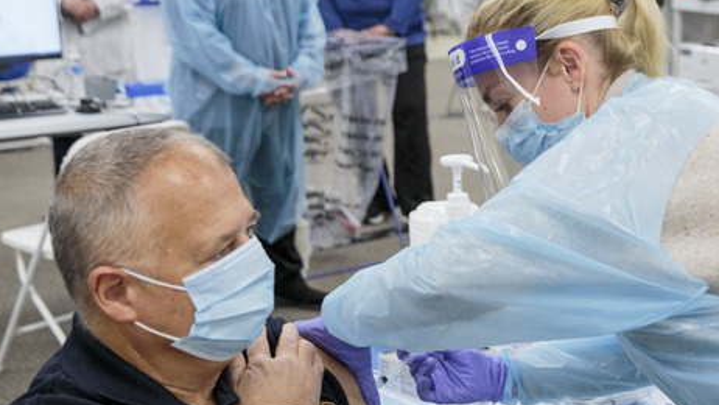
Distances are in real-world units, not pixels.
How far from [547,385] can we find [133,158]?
62 cm

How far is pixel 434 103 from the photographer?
7.62 m

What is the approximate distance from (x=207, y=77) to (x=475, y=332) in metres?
2.62

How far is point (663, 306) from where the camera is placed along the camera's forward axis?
1198 mm

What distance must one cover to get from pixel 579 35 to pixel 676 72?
4.83 m

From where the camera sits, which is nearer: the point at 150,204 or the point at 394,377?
the point at 150,204

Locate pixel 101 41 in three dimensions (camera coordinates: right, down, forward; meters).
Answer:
(-1.05, -0.66, 4.94)

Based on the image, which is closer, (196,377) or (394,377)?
(196,377)

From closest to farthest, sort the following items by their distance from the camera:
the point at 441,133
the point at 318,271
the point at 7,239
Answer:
1. the point at 7,239
2. the point at 318,271
3. the point at 441,133

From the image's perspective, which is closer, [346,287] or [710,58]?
[346,287]

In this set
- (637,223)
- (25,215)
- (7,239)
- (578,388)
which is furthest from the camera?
(25,215)

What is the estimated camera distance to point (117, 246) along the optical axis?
1.28 m

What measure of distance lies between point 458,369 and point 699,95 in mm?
489

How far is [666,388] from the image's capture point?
1344mm

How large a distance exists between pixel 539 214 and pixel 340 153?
3.20 metres

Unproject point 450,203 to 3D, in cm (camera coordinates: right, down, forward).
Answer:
(13, 0, 172)

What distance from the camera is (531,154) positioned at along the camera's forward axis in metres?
1.47

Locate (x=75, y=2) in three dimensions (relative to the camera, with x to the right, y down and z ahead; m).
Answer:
(-1.12, -0.79, 4.80)

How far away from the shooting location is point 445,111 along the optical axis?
24.2 feet

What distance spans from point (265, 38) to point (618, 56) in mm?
2456

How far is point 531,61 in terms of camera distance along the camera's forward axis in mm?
1404

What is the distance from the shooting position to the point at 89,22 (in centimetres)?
490

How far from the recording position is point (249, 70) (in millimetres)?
3666
